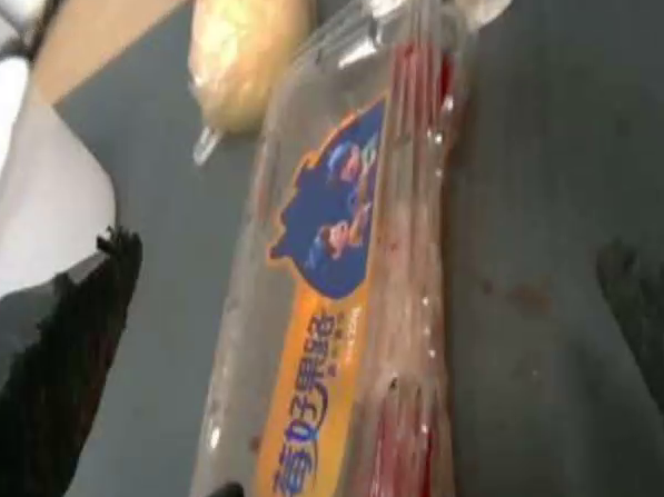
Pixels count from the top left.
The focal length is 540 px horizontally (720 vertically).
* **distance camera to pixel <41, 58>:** 76 cm
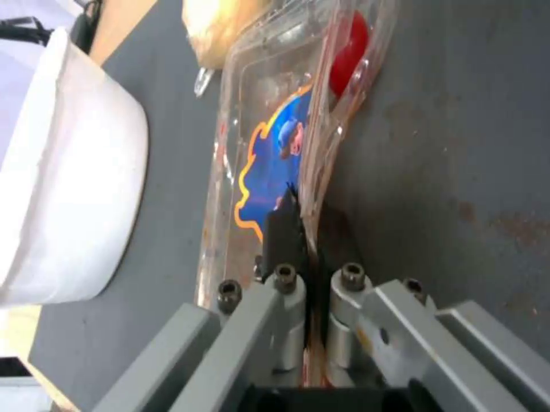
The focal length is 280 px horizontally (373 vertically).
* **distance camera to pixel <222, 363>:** 6 cm
